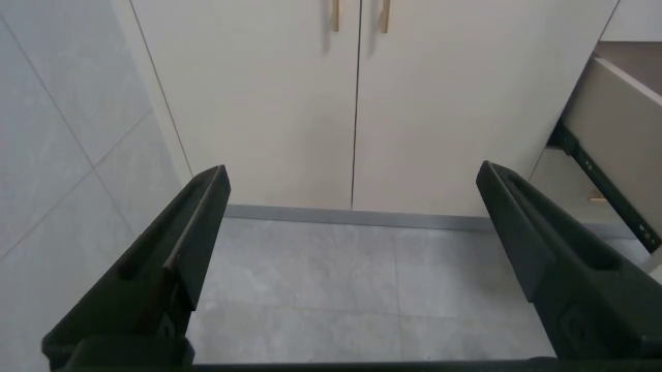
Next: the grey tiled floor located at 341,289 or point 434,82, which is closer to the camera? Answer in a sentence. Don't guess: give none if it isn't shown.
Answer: Between point 434,82 and the grey tiled floor located at 341,289, the nearer to the camera turns out to be point 434,82.
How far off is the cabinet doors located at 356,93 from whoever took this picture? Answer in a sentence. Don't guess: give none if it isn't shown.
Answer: Relative to the camera, the cabinet doors located at 356,93 sit at a depth of 68.9 cm.
